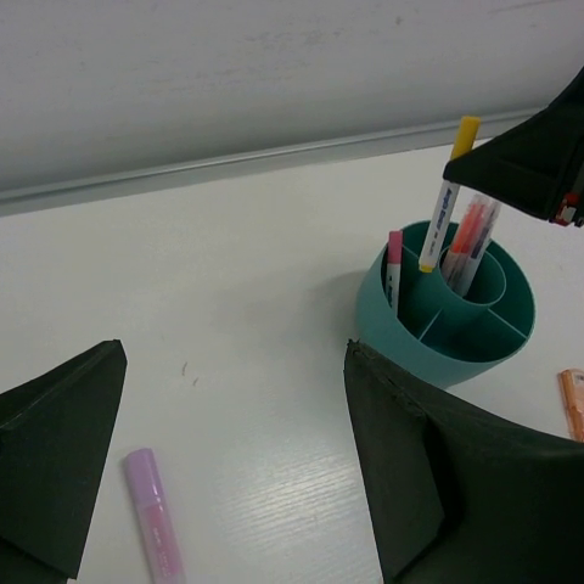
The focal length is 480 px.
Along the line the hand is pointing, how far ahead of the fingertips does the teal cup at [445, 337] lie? The teal cup at [445, 337]: 17.5 centimetres.
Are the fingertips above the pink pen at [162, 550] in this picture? Yes.
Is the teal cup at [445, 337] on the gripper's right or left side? Going by the photo, right.
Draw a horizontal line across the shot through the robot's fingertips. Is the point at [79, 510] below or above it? In the shot, the point at [79, 510] is below the robot's fingertips.
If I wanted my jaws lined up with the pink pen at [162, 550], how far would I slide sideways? Best guess: 6.5 centimetres to the left.
